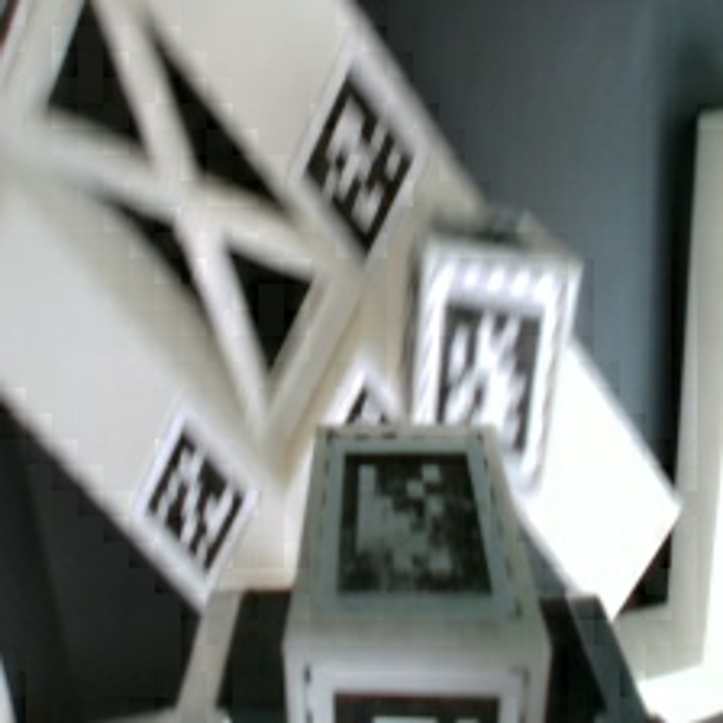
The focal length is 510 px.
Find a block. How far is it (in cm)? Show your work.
Location: (492, 321)
Edges: (415, 344), (557, 373)
Size in pixels = sqrt((557 - 415)^2 + (373 - 344)^2) = 145 px
Actual size ≈ 3.1 cm
Depth = focal length * actual size / size in pixels = 510 * 3.1 / 145 = 10.9 cm
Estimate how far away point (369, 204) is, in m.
0.133
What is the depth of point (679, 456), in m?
0.254
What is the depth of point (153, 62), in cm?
13.6
